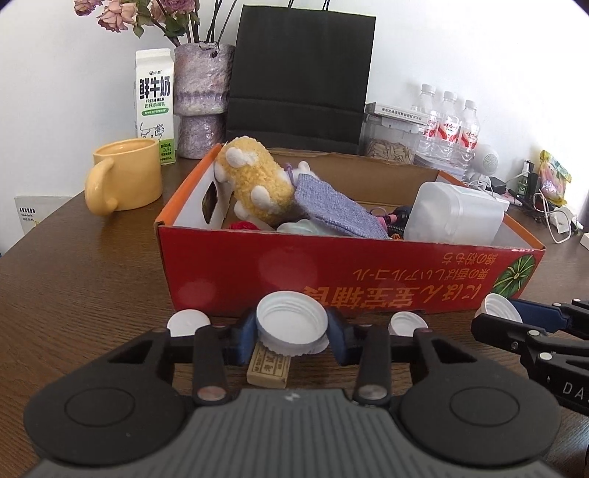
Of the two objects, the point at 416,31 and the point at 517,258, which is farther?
the point at 416,31

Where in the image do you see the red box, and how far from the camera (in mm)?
[350,279], 169 mm

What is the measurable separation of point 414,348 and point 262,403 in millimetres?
61

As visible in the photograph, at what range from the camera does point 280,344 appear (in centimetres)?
12.9

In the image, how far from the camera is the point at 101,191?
0.803 feet

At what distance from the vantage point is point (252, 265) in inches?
6.17

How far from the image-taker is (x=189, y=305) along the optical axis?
17.4 cm

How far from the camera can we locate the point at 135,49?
18.34 inches

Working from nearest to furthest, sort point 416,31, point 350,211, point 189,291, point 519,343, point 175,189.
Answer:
point 519,343 < point 189,291 < point 350,211 < point 175,189 < point 416,31

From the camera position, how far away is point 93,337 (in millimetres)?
146

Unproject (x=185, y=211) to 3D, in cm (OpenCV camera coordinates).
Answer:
(-7.4, -2.4, 18.0)

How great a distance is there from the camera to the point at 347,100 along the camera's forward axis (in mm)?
450

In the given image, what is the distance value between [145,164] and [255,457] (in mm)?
341

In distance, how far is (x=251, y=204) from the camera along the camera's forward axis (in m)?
0.262

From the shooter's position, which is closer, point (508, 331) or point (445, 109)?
point (508, 331)

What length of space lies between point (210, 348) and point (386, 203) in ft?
1.211

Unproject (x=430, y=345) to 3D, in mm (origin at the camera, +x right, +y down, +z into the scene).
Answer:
(46, 33, 80)

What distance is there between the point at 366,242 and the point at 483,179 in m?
0.638
